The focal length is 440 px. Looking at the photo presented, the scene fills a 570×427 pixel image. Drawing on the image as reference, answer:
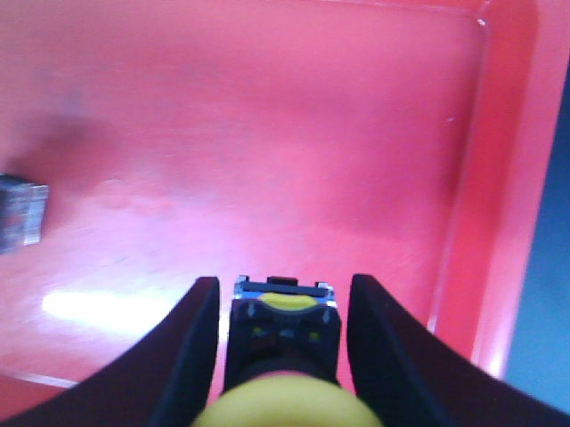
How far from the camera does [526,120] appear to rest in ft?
0.617

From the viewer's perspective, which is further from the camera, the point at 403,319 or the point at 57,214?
the point at 57,214

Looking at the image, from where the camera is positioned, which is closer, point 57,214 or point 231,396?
point 231,396

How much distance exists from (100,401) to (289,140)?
6.88 inches

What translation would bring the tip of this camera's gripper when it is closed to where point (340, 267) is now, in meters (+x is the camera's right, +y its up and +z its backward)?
(0.029, -0.005, -0.108)

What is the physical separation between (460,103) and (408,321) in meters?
0.154

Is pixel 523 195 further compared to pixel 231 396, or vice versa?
pixel 523 195

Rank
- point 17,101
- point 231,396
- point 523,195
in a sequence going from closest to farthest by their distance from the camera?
point 231,396 → point 523,195 → point 17,101

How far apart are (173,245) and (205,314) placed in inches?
5.72

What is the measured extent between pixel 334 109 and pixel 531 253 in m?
0.119

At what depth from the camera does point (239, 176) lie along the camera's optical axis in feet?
0.752

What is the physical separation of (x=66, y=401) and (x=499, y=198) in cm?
18.6

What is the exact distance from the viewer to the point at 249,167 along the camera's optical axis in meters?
0.228

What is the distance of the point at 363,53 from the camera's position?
0.718ft

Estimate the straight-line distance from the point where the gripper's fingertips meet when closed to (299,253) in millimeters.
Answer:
109

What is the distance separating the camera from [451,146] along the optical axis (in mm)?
218

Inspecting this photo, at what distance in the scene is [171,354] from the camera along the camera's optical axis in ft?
0.257

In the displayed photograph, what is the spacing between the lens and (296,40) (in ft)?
0.726

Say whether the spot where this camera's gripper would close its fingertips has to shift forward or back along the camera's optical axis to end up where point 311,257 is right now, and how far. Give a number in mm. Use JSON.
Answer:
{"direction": "forward", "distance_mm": 109}

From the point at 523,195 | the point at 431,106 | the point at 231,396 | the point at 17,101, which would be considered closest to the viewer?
the point at 231,396

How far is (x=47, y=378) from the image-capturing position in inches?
9.73

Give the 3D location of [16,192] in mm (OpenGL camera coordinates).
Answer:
(-124, 4, -205)

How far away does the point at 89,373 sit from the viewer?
0.247m

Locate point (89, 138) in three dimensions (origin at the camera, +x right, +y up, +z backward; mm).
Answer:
(-104, 33, -235)

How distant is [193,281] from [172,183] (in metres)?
0.053

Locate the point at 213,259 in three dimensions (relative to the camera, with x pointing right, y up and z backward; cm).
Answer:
(-3.8, -3.1, -23.4)

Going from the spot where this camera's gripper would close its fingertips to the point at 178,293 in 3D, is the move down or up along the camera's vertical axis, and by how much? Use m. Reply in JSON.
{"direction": "down", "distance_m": 0.020}
